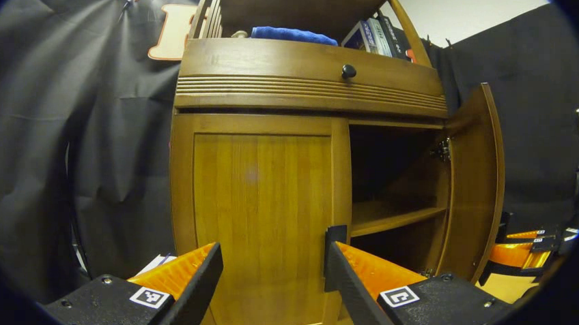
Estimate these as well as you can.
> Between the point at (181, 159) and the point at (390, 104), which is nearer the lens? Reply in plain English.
The point at (181, 159) is closest.
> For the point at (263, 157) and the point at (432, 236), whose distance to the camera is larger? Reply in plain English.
The point at (432, 236), I'd say.
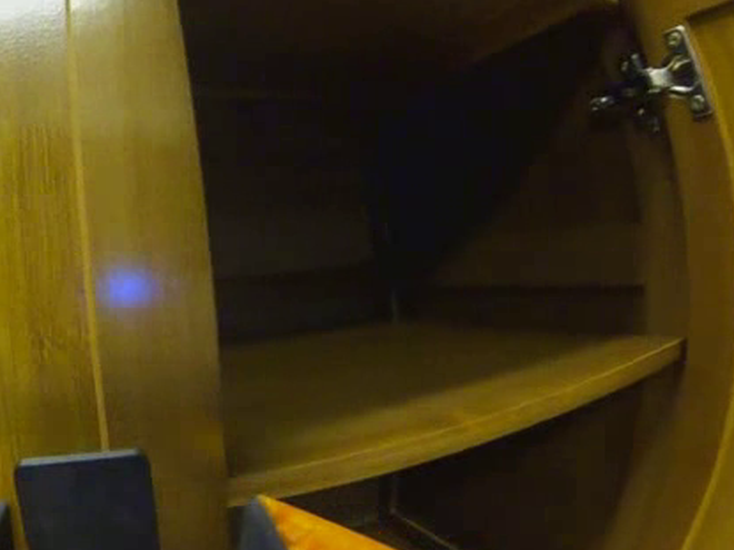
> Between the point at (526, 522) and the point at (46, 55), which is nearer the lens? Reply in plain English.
The point at (46, 55) is closest.
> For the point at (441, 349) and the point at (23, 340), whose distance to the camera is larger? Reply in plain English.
The point at (441, 349), I'd say.
